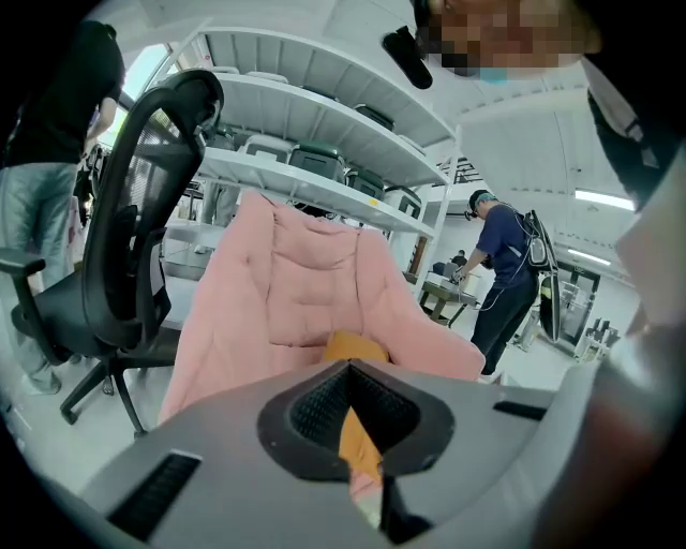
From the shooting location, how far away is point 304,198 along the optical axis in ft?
3.67

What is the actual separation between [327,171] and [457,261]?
3888mm

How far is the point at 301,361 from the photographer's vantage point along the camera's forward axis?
1.264 ft

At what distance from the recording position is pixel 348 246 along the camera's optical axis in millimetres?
680

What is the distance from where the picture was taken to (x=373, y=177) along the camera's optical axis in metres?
0.96

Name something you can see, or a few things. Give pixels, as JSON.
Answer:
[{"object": "pillow", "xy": [356, 349]}, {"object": "black office chair", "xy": [139, 214]}]

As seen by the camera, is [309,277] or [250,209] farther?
[309,277]

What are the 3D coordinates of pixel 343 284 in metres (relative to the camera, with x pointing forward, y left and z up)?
(0.629, 0.009, -0.033)

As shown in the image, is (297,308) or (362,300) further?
(362,300)

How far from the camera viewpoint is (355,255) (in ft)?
2.28

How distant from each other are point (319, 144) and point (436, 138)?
1008 millimetres

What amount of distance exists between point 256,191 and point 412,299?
0.69 meters

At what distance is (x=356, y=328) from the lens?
57.0 centimetres

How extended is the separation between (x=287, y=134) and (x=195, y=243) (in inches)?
38.63

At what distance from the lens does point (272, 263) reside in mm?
499

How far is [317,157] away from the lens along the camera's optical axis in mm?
731

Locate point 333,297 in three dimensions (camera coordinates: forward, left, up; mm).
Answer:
(595, 44, -79)

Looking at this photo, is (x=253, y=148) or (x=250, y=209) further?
(x=253, y=148)
